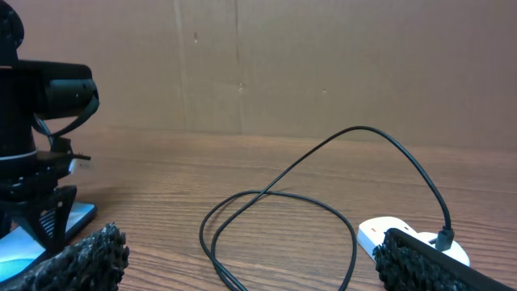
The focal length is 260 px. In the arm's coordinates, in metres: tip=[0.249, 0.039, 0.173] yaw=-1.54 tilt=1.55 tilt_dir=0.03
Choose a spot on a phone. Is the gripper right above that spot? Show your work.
Phone: at (19, 247)
Going straight down, the gripper lands: below the image
Gap right in the image ≈ -0.291 m
Gap up in the image ≈ 0.157 m
Image right, in the arm's axes = (cos(yaw), sin(yaw)) = (cos(-1.54), sin(-1.54)) = (0.031, -1.000)
Image up, in the arm's axes = (-sin(yaw), cos(yaw)) = (1.000, 0.031)
Move = gap right × image right + gap up × image up = -0.291 × (0.031, -1.000) + 0.157 × (1.000, 0.031) = (0.148, 0.296) m
Target = tip + move = (0.249, 0.039) + (0.148, 0.296) = (0.397, 0.335) m
Length of the move = √(0.148² + 0.296²) = 0.331 m
Lined up (within 0.02 m)? 0.331 ≥ 0.02, so no
